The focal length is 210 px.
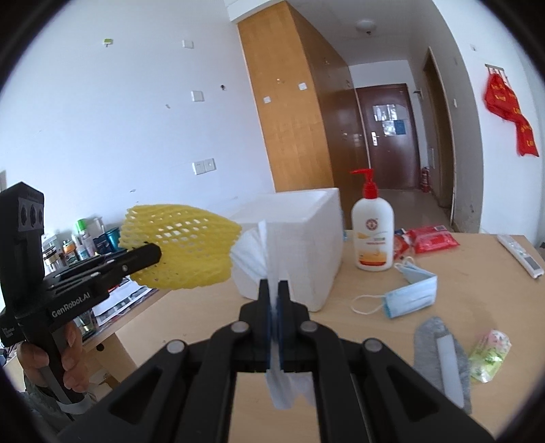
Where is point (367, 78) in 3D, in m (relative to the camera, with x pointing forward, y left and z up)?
(2.838, -1.764, 2.878)

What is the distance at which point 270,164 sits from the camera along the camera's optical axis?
1.90 meters

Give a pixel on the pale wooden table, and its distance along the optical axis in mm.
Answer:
(443, 266), 318 mm

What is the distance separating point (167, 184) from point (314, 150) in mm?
1174

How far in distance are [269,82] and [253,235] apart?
6.319ft

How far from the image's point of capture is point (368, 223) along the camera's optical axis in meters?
0.35

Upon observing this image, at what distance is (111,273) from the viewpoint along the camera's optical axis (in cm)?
11.9

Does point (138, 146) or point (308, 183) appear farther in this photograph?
point (308, 183)

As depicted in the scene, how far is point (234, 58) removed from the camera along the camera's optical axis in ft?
4.58

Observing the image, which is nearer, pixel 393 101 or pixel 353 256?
pixel 353 256

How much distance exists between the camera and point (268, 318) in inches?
3.34

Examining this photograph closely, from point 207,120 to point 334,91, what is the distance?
4.802 ft

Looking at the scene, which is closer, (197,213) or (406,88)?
(197,213)

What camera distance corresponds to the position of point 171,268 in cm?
16.1

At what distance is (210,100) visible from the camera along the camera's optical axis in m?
1.27

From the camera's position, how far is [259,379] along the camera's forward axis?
0.22 meters

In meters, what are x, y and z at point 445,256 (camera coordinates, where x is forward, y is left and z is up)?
(0.342, -0.378, -0.053)

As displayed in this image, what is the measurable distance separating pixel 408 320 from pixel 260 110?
6.377 ft
